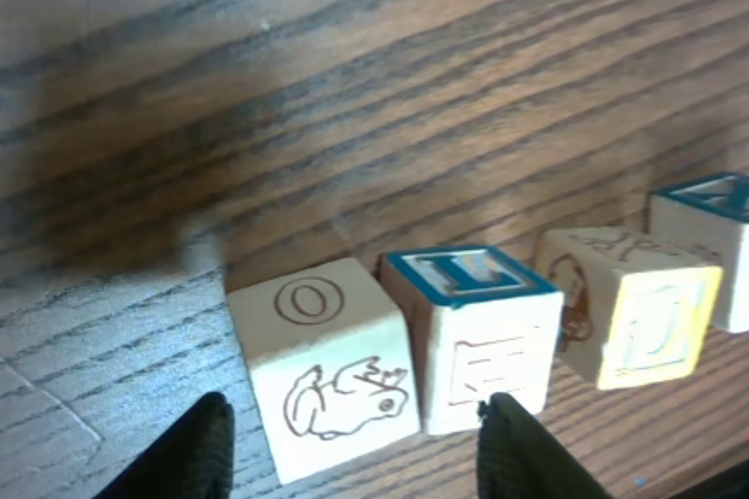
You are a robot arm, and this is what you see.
How much should the hand move in the plane normal to the approach direction to point right at the pale block seen at (478, 303)? [inches] Round it. Count right and down as positive. (1, 0)
In the direction the gripper is pointing, how far off is the pale block seen at (478, 303)? [inches] Round it. 1
